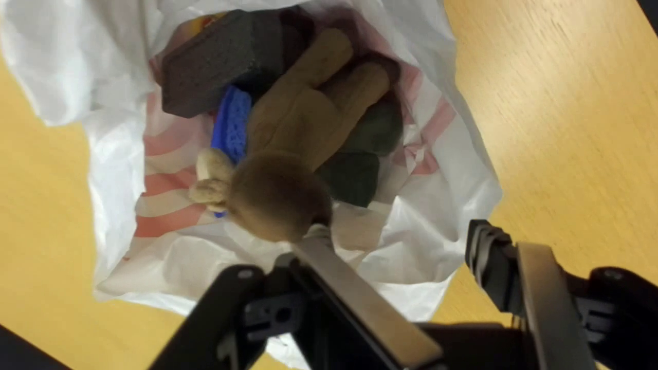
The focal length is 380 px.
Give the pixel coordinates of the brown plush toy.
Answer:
(295,128)

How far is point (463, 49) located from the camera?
32.5 cm

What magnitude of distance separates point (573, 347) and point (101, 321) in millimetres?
676

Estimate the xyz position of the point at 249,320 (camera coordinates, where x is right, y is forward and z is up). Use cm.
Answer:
(-2.4, 11.1, -4.0)

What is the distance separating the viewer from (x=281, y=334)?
116mm

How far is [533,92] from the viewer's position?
33.2 centimetres

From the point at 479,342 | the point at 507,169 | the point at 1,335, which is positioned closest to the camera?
the point at 479,342

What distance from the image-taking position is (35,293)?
22.62 inches

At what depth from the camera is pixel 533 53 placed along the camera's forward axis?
1.043 ft

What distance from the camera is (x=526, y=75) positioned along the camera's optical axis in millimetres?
327

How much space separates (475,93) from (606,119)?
0.117 m

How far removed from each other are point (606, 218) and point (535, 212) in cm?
6.7

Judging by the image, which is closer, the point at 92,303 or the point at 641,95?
the point at 641,95

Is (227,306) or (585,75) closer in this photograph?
(227,306)

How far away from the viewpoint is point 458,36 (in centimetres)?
32.0

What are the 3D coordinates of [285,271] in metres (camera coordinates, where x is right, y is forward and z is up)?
(-0.015, 0.123, -0.028)

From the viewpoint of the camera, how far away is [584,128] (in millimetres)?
340

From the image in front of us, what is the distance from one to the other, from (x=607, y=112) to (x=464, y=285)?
0.233 metres
